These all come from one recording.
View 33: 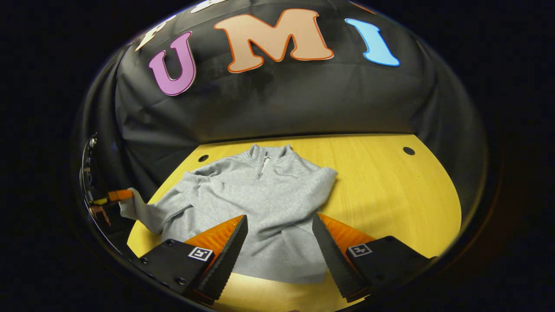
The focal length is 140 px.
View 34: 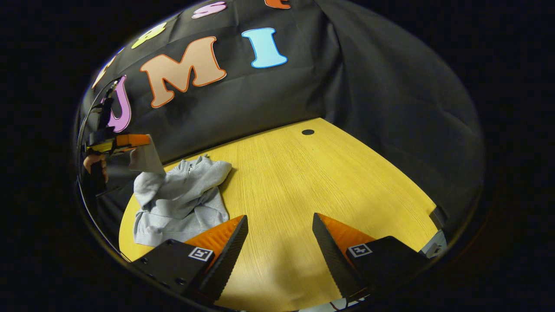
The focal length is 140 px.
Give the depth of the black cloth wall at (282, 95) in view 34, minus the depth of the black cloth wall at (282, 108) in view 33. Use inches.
4.4 in.
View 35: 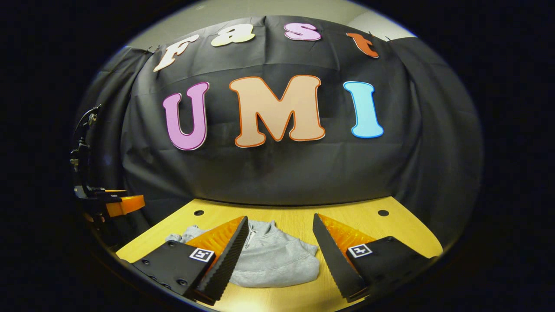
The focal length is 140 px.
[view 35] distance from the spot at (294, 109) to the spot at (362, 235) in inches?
18.9 in.
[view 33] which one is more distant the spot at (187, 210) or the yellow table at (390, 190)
The spot at (187, 210).
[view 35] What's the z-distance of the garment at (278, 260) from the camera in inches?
10.9 in.
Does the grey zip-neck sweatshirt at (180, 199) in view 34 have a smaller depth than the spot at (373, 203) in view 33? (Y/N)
N.
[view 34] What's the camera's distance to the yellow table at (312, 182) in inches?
12.8 in.
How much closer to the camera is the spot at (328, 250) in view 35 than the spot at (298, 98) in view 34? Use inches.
20.2 in.
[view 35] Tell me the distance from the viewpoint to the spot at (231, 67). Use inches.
17.5 in.
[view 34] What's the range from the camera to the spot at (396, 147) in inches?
19.7 in.
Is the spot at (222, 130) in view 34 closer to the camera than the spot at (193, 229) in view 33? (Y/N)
N.
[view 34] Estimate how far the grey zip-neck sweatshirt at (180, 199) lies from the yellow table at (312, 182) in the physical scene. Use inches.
13.7 in.
